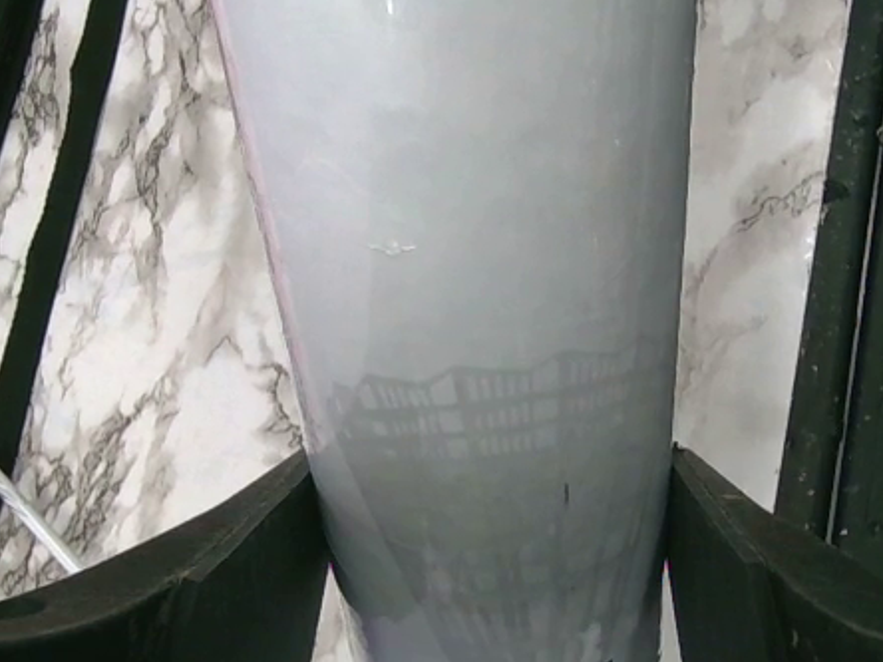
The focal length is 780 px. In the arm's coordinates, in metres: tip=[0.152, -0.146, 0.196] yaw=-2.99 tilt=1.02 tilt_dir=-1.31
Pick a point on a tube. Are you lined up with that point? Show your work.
Tube: pixel (460, 58)
Spot straight below the gripper: (501, 469)
Gap right in the image ≈ 0.010 m, after correcting for the viewing angle (in raw pixels, the point is left of the landing spot)
Gap up in the image ≈ 0.042 m
Image right, in the arm's axes = (cos(yaw), sin(yaw)) = (cos(-2.99), sin(-2.99)) = (-0.989, -0.151)
Image up, in the arm's axes = (-sin(yaw), cos(yaw)) = (0.151, -0.989)
Move = gap right × image right + gap up × image up = 0.010 × (-0.989, -0.151) + 0.042 × (0.151, -0.989) = (-0.004, -0.043) m
Goal = tip + move = (0.152, -0.146) + (-0.004, -0.043) = (0.148, -0.189) m
Length of the move = √((-0.004)² + (-0.043)²) = 0.043 m
Lined up (within 0.02 m)? 0.043 ≥ 0.02, so no
